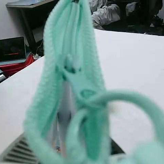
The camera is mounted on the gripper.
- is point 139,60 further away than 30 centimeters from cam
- Yep
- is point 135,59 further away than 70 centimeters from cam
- Nope
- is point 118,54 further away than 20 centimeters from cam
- Yep
